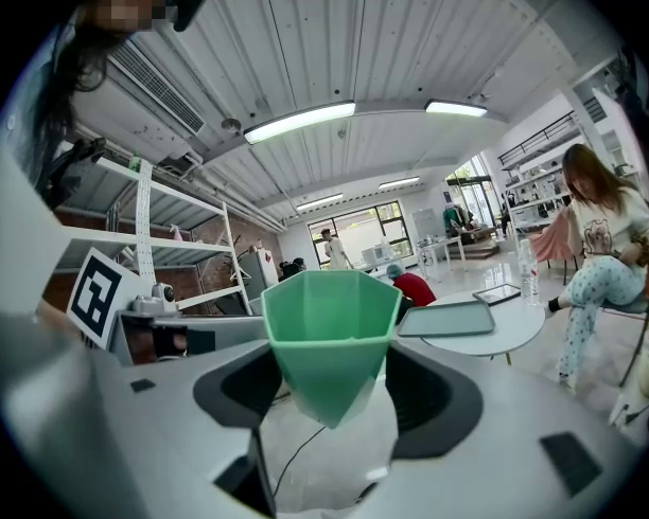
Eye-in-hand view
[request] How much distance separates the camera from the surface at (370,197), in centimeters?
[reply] 466.6
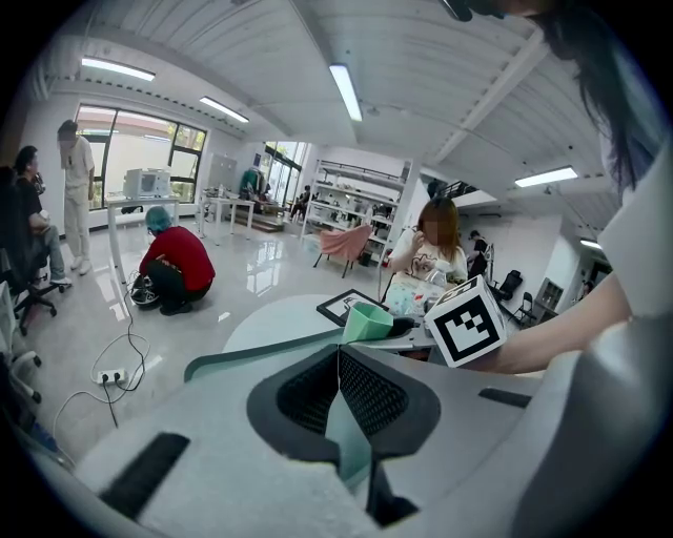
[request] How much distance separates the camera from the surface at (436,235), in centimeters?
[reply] 84.2
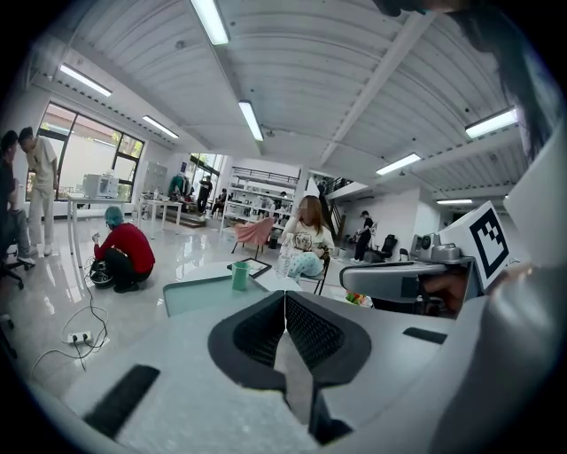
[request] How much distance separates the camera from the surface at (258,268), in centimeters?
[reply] 68.1
